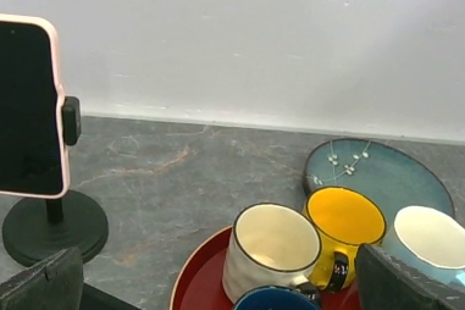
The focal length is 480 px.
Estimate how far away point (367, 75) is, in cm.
74.8
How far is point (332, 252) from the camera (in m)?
0.48
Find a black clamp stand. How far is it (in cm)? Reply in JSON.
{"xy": [42, 227], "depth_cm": 51.4}
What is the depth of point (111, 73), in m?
0.69
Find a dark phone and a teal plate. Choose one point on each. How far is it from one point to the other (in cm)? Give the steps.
Dark phone: at (6, 65), depth ≈ 35.6 cm
Teal plate: at (372, 169), depth ≈ 71.0 cm
Offset in the image plane ≈ 38.8 cm
Depth offset = 71.0 - 35.6 = 35.4 cm
Total distance = √(offset in the image plane² + depth offset²) = √(38.8² + 35.4²) = 52.5 cm
